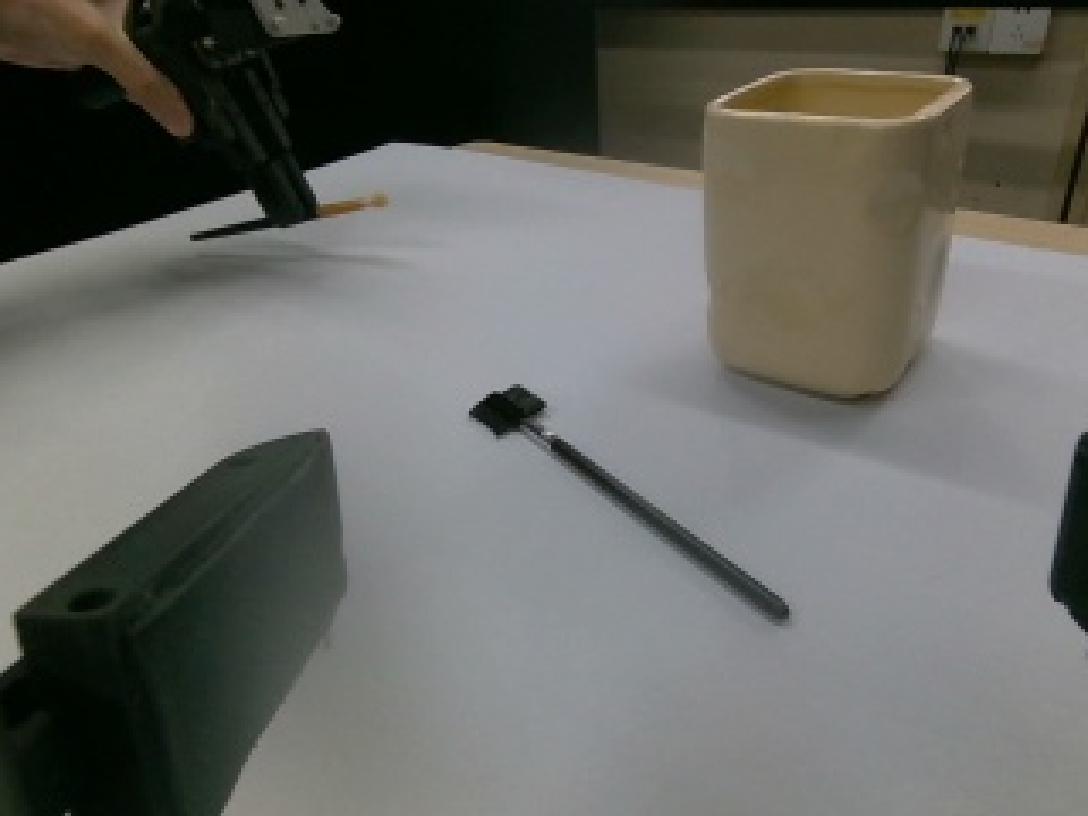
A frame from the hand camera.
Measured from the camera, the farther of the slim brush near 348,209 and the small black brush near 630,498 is the slim brush.
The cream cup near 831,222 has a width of 9.6 centimeters.
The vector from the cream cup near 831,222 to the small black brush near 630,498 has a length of 11.8 centimeters.
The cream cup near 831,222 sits 25.6 centimeters from the camera.
